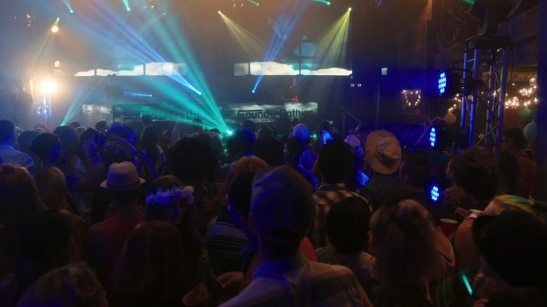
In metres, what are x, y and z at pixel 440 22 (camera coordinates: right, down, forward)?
(4.64, -3.63, 10.77)

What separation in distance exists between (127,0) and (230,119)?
6824mm

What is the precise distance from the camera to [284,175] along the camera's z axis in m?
1.11

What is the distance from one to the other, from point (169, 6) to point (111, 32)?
2.56m

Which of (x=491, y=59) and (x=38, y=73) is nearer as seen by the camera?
(x=491, y=59)

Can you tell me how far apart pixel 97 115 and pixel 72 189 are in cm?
1072

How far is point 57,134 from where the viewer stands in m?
4.10

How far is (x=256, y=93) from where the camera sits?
15.1 meters

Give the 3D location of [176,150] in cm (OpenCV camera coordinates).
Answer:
(-67, -2, 269)

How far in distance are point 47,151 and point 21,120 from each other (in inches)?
315

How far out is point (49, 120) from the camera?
11922 millimetres

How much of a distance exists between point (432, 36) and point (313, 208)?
11.6 metres

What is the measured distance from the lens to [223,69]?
50.5 feet

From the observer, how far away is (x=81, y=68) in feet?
49.8

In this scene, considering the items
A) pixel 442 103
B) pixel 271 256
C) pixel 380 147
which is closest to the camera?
pixel 271 256

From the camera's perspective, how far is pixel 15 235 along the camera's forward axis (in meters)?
2.02

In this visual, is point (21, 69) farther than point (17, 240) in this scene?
Yes

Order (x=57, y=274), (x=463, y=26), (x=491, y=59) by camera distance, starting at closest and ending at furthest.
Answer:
(x=57, y=274), (x=491, y=59), (x=463, y=26)

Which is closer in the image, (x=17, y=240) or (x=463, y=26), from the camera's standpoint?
(x=17, y=240)

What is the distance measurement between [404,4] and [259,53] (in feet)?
19.0

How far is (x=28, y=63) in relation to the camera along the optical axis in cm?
1095

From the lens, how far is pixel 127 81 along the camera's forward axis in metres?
15.0

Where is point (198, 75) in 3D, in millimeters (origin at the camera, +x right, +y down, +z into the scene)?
(-2970, -3098, 15430)
